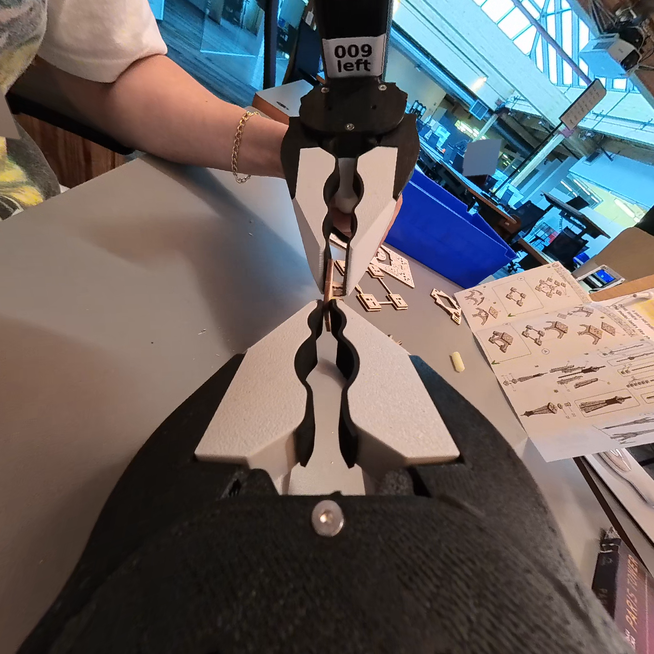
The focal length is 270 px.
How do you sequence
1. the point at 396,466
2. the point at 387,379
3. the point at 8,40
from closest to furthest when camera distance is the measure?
the point at 396,466 < the point at 387,379 < the point at 8,40

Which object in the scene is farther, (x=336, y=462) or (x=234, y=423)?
(x=336, y=462)

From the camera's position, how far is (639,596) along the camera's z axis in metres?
0.22

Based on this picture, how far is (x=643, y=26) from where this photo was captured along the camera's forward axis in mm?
3589

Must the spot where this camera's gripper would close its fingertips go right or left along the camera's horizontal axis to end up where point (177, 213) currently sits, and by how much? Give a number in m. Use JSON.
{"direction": "left", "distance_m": 0.141}

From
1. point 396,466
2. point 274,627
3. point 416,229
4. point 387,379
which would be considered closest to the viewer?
point 274,627

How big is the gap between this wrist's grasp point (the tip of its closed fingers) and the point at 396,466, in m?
0.10

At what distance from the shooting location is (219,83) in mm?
3303

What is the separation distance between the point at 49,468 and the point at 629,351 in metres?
0.51

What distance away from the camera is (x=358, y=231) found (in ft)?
0.53

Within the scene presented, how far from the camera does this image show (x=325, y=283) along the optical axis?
162mm

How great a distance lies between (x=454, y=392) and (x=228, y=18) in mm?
6391

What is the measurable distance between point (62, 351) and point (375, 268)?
33.7cm

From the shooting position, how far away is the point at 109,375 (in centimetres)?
14.5

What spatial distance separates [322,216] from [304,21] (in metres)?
3.56

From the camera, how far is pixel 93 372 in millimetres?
142

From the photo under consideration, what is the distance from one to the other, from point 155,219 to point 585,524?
1.621ft

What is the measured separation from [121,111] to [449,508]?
39.9 cm

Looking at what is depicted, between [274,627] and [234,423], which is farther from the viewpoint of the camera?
[234,423]

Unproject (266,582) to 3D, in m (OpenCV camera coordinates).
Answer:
(-0.009, 0.039, 0.042)

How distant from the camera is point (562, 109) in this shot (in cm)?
494.3

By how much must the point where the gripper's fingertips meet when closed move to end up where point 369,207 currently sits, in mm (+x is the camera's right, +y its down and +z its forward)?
(25, -58, 13)

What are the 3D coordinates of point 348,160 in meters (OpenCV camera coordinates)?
(0.016, -0.123, 0.202)

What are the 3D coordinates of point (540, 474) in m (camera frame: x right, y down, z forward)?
(0.220, 0.152, 0.283)

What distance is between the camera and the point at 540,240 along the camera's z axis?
4.28 m

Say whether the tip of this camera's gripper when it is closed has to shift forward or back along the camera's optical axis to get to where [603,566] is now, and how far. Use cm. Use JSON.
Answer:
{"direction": "forward", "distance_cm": 8.2}

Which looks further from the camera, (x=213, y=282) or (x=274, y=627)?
(x=213, y=282)
